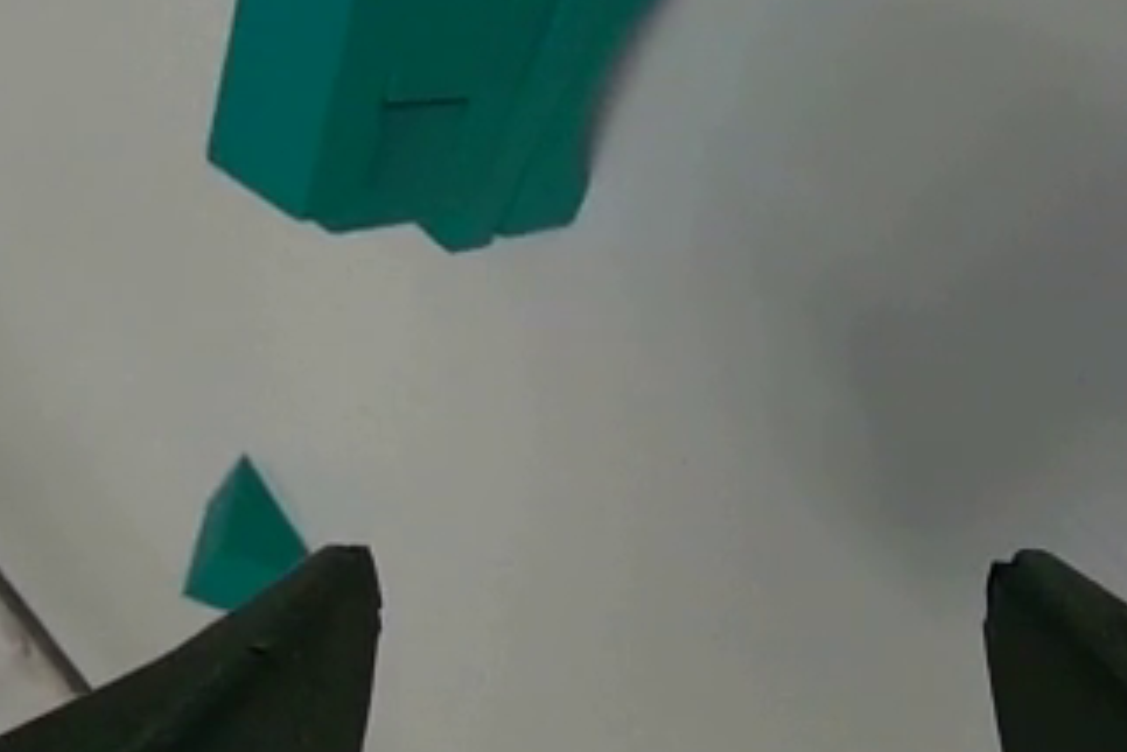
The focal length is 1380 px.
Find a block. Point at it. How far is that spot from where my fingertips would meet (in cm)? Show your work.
Where the fingertips would meet: at (682, 574), depth: about 14.9 cm
Block: at (239, 536), depth: about 37.0 cm
Ahead = object depth - fingertip depth = 37.0 - 14.9 = 22.1 cm
Right of the fingertips: about -12.3 cm
Down from the fingertips: about 2.2 cm
Straight-line distance = sqrt(ahead^2 + right^2 + down^2) = sqrt(22.1^2 + (-12.3)^2 + 2.2^2) = 25.4 cm
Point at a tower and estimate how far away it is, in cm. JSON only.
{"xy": [439, 43], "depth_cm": 23.2}
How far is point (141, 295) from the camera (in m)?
0.393
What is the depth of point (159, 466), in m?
0.406
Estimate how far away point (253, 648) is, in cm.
11.1
